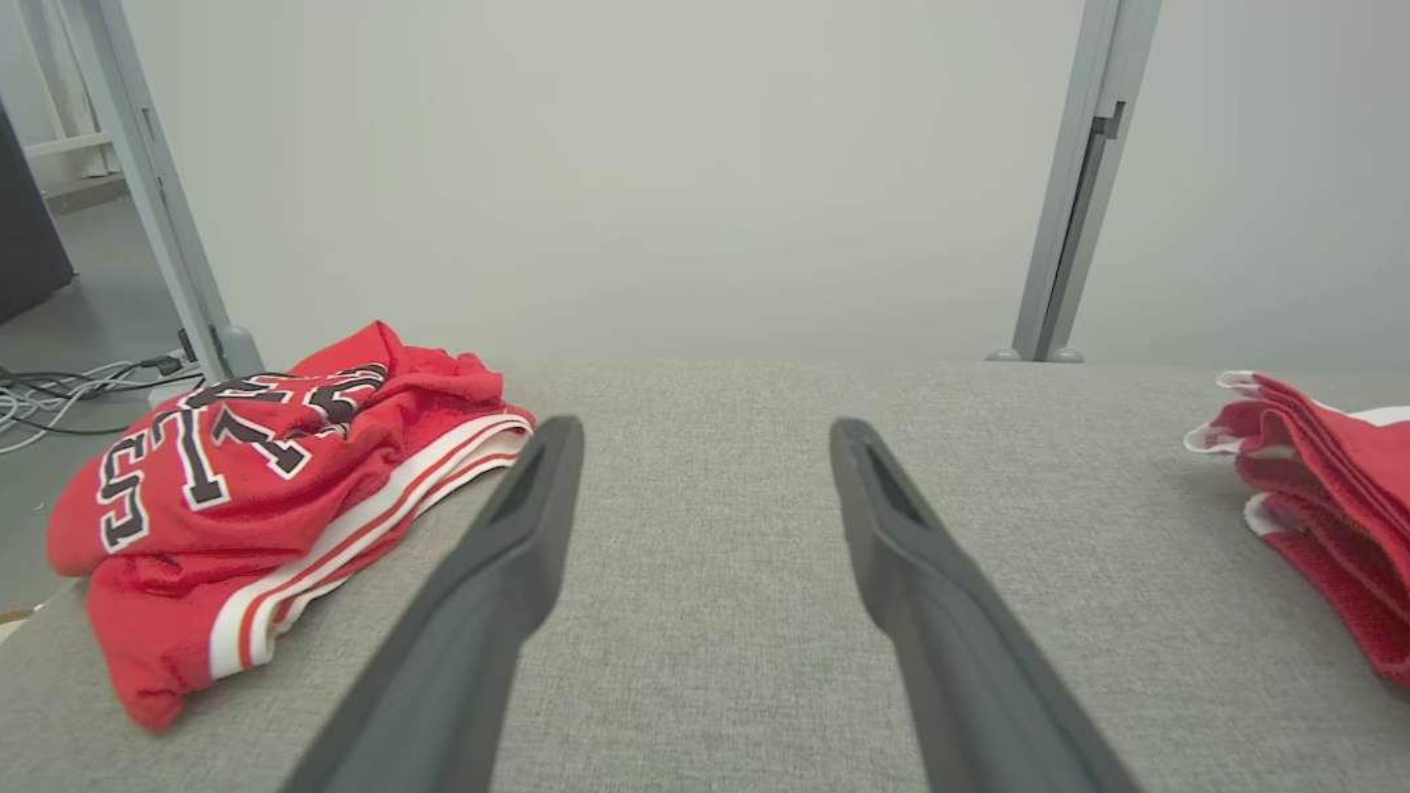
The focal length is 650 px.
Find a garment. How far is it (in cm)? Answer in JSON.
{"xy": [266, 481], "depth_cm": 23.8}
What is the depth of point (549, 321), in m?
0.76
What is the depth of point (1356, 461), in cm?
22.3
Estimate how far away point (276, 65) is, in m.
0.64
